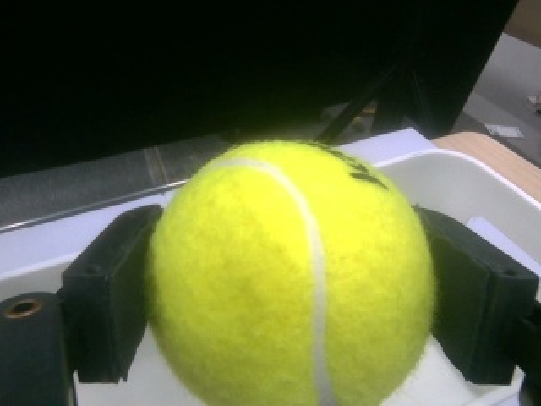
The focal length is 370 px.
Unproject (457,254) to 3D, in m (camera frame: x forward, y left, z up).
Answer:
(0.082, -0.040, -0.011)

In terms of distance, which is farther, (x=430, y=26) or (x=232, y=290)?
(x=430, y=26)

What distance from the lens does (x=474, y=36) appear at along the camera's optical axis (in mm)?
1074

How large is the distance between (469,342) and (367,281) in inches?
1.10

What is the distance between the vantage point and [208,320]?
71mm

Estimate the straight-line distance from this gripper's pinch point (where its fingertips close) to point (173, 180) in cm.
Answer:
126.7

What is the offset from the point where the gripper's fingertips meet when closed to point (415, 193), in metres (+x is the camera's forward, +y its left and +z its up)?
(0.080, -0.072, 0.013)

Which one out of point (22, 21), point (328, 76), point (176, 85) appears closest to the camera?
point (22, 21)

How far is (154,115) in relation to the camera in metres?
1.072

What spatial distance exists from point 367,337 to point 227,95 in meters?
1.120

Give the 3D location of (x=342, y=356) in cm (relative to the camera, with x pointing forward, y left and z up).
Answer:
(7.0, -1.4, -2.9)

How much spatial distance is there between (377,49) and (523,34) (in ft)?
2.344

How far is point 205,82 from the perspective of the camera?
1.058 metres

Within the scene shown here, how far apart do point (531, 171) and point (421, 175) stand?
0.261 metres

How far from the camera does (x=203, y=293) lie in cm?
7.1

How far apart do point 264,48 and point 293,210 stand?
3.544 ft

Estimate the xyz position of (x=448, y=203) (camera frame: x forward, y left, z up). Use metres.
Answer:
(0.193, -0.091, 0.000)

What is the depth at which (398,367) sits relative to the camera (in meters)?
0.077

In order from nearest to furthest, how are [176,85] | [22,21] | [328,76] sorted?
[22,21] → [176,85] → [328,76]

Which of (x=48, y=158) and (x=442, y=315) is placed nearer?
(x=442, y=315)

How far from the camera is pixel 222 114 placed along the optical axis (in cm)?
116.9

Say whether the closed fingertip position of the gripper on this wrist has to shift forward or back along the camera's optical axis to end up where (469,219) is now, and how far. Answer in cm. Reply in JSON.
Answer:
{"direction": "forward", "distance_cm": 7.4}

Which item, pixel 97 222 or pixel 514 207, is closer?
pixel 514 207

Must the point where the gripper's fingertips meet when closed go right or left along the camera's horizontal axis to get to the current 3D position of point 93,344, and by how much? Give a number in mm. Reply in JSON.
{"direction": "left", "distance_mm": 35}

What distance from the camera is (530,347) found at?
0.070 m

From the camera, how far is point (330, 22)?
1.075 metres
